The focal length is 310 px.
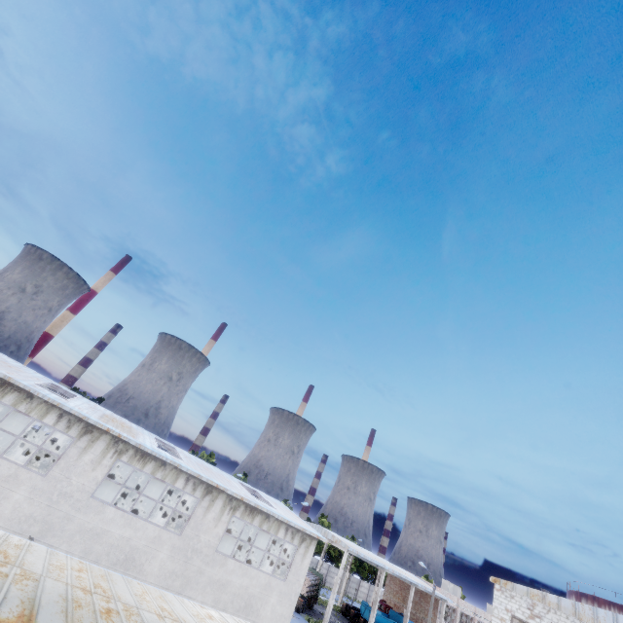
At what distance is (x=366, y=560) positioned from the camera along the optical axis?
133 ft

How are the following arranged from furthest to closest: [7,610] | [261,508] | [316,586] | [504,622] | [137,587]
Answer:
[316,586] → [504,622] → [261,508] → [137,587] → [7,610]

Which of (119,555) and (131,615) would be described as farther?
(119,555)

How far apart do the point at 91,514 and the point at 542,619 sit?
32.9m

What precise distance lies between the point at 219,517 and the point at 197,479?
9.24 feet

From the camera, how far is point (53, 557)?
27.2 ft

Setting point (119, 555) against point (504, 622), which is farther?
point (504, 622)

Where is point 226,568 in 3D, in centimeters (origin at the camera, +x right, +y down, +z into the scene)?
(-525, 1587, 1920)

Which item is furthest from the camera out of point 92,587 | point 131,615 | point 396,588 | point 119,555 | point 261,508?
point 396,588

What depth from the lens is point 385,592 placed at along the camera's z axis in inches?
2105

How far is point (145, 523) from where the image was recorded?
1772cm

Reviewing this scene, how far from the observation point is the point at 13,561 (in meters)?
6.78

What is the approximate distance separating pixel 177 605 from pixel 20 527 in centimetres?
1206

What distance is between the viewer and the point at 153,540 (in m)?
17.7

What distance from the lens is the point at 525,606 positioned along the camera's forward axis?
25.0 metres

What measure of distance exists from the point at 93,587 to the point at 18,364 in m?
21.0

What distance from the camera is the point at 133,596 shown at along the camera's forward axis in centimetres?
813

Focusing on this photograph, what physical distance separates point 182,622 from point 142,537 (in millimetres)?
12461

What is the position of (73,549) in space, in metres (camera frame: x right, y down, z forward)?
(-12.15, 12.15, 15.90)

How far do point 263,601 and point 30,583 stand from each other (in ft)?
62.8

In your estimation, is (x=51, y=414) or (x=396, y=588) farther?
(x=396, y=588)

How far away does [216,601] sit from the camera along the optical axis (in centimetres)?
1850

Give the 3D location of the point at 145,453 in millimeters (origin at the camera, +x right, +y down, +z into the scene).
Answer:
(-9915, 8461, 18609)
